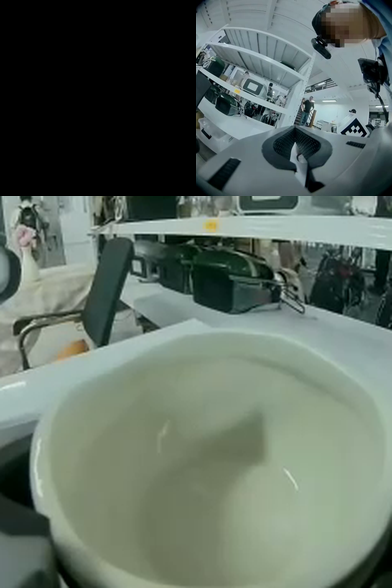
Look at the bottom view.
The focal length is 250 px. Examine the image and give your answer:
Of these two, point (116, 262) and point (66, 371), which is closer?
point (66, 371)

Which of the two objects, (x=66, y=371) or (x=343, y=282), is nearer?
(x=66, y=371)

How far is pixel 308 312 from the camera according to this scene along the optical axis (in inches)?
37.24

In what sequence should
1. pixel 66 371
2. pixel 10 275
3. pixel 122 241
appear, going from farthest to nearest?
pixel 122 241
pixel 66 371
pixel 10 275

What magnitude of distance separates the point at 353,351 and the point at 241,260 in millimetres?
541

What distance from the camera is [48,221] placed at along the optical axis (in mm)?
3067

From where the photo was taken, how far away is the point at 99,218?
10.988ft

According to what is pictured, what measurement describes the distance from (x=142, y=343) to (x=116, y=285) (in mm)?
486

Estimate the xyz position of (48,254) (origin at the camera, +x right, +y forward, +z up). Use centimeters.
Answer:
(-246.8, 331.8, 200.5)

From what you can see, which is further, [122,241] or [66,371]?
[122,241]

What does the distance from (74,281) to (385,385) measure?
147.6 cm

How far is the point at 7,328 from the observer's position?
44.18 inches

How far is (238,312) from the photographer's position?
0.954 m

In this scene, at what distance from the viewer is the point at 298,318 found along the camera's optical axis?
0.904 metres

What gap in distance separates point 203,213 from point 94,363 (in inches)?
33.40

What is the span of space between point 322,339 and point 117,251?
73.8 cm

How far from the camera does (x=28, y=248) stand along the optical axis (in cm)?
107.4

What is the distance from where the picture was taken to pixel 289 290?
1175mm

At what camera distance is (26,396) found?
0.189 metres

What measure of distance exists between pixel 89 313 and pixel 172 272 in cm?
51.8

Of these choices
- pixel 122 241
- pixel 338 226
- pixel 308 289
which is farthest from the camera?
pixel 308 289

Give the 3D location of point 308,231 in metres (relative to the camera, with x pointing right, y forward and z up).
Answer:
(0.202, 0.345, 0.275)

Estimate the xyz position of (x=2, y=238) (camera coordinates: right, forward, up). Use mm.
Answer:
(-3290, 3030, 2175)
